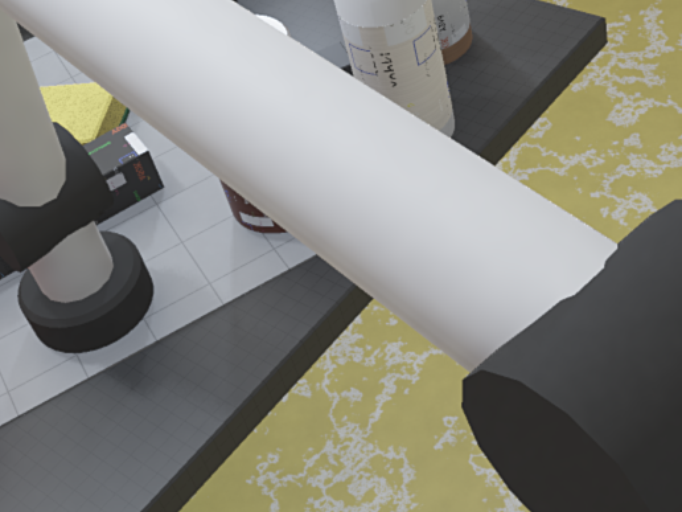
Of point (512, 159) and point (608, 417), which is a longer way from the camera? point (512, 159)
I'm wondering how far point (579, 184) is from point (512, 159). approx. 14.2 cm
What's the distance from my viewpoint to point (579, 184)? approx. 217.0 cm
Which sits in front relative to the camera, point (270, 229) or point (660, 461)? point (660, 461)
Quick one: depth of point (508, 9)? approx. 99.6 cm
Tell me the distance between the camera and point (444, 131). approx. 89.6 cm
